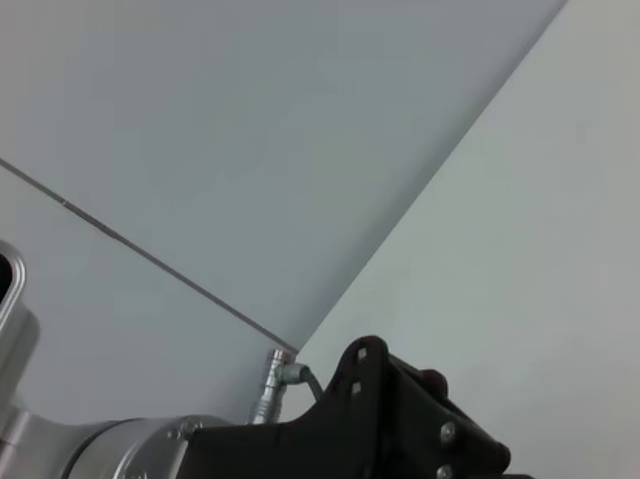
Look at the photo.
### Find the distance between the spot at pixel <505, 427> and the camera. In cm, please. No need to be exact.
Roughly 51 centimeters from the viewpoint.

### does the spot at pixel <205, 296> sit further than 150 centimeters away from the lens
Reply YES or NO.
NO

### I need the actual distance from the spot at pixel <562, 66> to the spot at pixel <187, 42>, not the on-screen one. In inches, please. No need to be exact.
Straight line: 11 inches.

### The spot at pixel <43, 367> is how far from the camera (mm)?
The camera is 688 millimeters from the spot at pixel <43, 367>.

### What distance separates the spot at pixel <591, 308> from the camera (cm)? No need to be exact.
Estimated at 51 centimeters.

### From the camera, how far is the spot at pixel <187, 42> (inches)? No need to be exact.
Approximately 26 inches.

